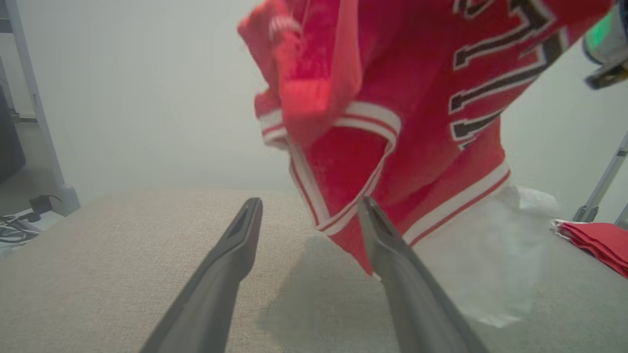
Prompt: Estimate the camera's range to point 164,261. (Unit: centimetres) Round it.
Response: About 28 cm from the camera.

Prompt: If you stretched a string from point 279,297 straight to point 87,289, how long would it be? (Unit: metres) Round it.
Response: It comes to 0.20 m.

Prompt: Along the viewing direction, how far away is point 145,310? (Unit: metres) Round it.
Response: Maybe 0.23 m.

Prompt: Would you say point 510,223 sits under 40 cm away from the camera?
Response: Yes

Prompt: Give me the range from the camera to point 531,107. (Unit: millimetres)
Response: Maybe 785 mm.

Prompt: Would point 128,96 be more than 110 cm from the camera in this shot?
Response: No

